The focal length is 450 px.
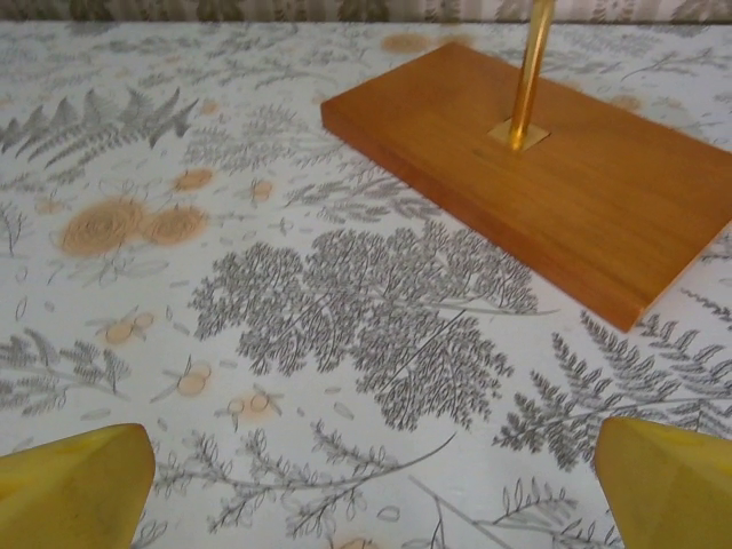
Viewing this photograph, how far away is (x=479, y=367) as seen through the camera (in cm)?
17.6

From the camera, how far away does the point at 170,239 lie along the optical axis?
0.765ft

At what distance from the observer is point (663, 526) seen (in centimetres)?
7.4

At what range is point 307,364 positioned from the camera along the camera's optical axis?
18.2cm

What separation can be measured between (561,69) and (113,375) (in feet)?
1.12

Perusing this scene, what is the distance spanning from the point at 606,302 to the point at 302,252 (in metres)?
0.14

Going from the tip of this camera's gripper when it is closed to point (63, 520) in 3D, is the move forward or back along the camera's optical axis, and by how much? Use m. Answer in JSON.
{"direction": "back", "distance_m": 0.025}

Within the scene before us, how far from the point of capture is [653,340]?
0.18 metres

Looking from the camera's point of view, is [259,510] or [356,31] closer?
[259,510]

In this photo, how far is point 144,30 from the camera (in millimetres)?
416

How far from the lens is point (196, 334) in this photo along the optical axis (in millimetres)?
194

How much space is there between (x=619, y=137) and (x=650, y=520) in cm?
21.6

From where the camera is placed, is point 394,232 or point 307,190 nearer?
point 394,232

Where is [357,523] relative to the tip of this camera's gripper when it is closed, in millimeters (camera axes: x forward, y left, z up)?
(50, 5, -45)

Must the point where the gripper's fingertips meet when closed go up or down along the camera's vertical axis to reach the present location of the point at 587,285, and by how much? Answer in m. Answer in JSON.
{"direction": "up", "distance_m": 0.031}

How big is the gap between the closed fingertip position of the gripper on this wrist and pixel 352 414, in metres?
0.08

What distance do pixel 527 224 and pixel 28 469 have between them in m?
0.19

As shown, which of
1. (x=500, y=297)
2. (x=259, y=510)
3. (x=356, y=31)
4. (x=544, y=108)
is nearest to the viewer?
(x=259, y=510)

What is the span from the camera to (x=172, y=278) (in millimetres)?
216

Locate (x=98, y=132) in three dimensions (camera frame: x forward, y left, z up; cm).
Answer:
(30.6, 18.7, 9.8)

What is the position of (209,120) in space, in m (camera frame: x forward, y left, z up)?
(0.306, 0.110, 0.106)

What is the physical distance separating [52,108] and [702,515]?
424mm

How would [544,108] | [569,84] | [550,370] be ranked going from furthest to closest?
[569,84] > [544,108] > [550,370]

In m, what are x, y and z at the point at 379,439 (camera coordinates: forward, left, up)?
(0.160, -0.004, -0.060)

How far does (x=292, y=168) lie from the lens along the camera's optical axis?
0.27m

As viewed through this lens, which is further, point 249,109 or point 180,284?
point 249,109

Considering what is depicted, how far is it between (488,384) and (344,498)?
0.219ft
